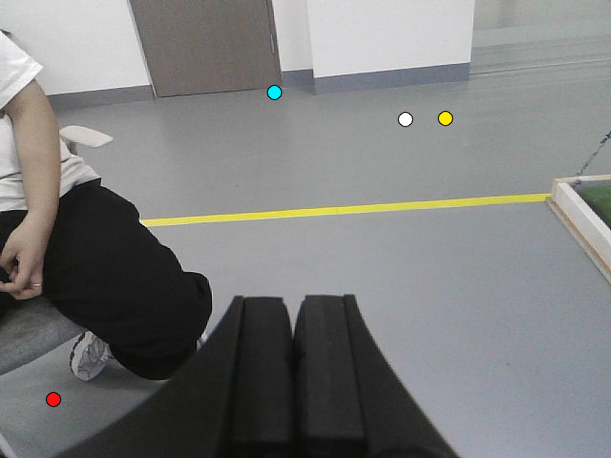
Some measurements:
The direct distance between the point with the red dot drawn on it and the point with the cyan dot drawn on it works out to 2.4 meters.
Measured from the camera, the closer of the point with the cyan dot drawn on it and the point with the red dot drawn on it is the point with the red dot drawn on it.
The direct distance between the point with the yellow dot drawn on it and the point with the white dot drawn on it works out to 0.2 meters.
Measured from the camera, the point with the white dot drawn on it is 2.5 meters away.
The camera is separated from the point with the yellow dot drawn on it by 2.4 meters.
